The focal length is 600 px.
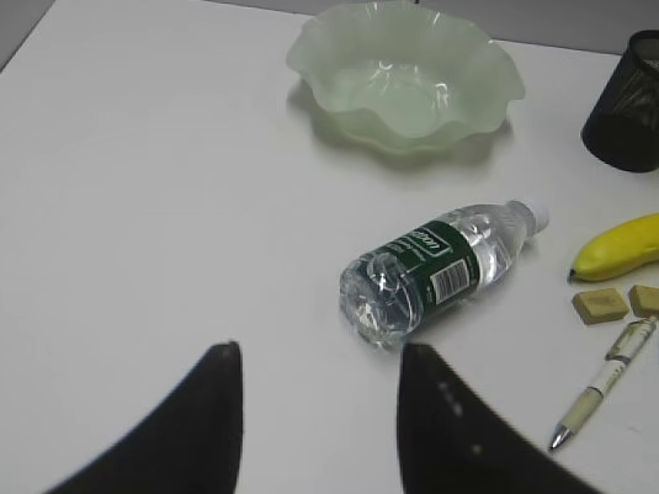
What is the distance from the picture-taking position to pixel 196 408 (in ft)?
0.298

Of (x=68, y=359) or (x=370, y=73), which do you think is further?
(x=370, y=73)

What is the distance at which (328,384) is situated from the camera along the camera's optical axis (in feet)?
1.270

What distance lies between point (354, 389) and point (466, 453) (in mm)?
313

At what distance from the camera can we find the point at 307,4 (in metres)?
0.683

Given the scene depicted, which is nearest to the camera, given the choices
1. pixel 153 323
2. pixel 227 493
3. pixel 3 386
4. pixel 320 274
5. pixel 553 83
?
pixel 227 493

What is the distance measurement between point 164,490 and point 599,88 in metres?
0.698

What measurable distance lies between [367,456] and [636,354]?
0.695ft

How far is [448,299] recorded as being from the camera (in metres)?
0.401

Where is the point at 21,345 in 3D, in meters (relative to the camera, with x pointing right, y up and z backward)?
(-0.192, -0.061, -0.376)

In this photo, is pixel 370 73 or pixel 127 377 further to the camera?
pixel 370 73

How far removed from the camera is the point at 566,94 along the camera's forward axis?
2.120 feet

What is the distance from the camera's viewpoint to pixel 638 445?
0.391 m

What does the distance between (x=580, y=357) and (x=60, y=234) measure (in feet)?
1.237

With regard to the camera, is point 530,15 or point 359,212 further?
point 530,15

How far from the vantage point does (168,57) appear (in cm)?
59.9

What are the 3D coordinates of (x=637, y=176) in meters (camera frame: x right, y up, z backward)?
(0.282, 0.065, -0.569)

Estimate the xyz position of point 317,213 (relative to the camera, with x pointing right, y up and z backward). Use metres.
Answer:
(-0.010, 0.027, -0.484)

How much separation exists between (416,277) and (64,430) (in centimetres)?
22.5

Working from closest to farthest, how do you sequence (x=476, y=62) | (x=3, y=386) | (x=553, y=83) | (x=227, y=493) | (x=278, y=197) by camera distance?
(x=227, y=493) < (x=3, y=386) < (x=278, y=197) < (x=476, y=62) < (x=553, y=83)

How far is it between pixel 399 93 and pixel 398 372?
0.316m

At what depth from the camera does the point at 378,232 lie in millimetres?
480

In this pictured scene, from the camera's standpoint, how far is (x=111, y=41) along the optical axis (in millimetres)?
605
